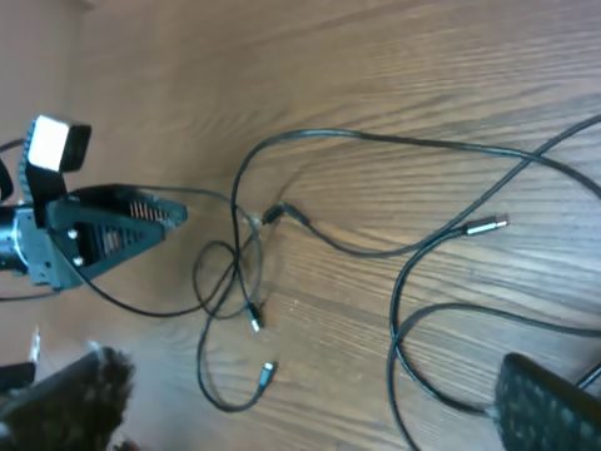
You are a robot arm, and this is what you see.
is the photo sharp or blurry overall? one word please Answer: blurry
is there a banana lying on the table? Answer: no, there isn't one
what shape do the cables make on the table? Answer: they make loose, winding curves and loops.
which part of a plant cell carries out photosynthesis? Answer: the chloroplast
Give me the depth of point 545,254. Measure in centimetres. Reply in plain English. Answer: It's 27.4cm away.
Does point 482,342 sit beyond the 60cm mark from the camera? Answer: no
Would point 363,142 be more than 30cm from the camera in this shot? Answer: yes
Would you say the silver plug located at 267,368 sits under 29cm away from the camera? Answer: no
